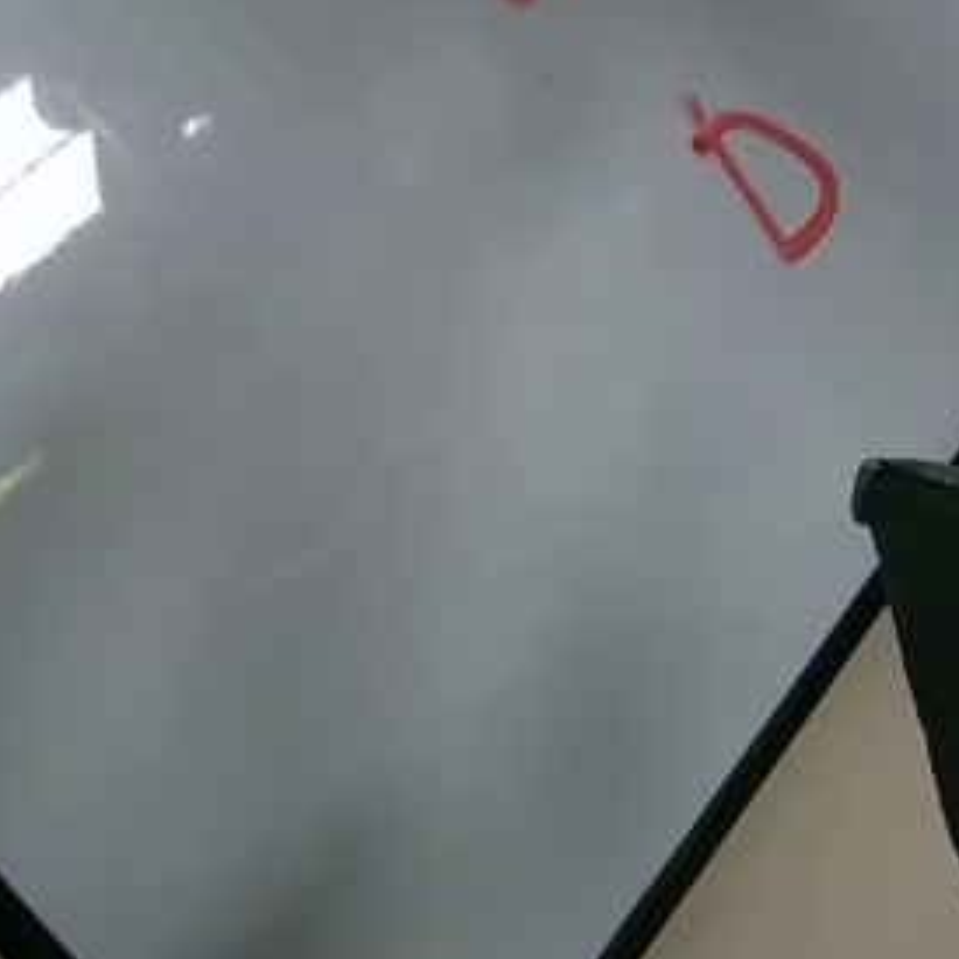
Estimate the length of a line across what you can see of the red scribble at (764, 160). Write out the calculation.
Real size ~ 2.1 cm
Endpoints: (726, 112), (824, 235)
Size in the image = sqrt((824 - 726)**2 + (235 - 112)**2) = 157 px
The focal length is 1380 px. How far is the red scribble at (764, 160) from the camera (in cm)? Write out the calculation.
Depth = focal length * real size / size in the image = 1380 * 2.1 / 157 = 18.5 cm
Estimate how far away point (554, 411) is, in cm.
15.7
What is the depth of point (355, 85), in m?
0.16
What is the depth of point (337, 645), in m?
0.14
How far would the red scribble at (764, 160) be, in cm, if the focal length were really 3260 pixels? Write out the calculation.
Depth = focal length * real size / size in the image = 3260 * 2.1 / 157 = 43.6 cm
